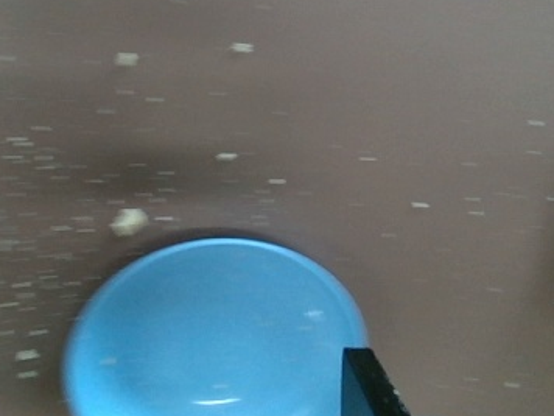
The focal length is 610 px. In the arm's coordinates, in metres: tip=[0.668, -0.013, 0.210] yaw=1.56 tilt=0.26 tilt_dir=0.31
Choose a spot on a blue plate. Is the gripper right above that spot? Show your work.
Blue plate: pixel (204, 352)
Going straight down, the gripper lands at: (156, 117)
Error right in the picture ≈ 0.026 m
Error up in the picture ≈ -0.169 m
Picture right, in the arm's axes = (cos(yaw), sin(yaw)) = (cos(1.56), sin(1.56)) = (0.011, 1.000)
Picture up, in the arm's axes = (-sin(yaw), cos(yaw)) = (-1.000, 0.011)
Move = error right × picture right + error up × picture up = 0.026 × (0.011, 1.000) + (-0.169) × (-1.000, 0.011) = (0.169, 0.024) m
Target = tip + move = (0.668, -0.013) + (0.169, 0.024) = (0.837, 0.011) m
Length of the move = √(0.169² + 0.024²) = 0.171 m
Lined up (within 0.02 m)? 0.171 ≥ 0.02, so no
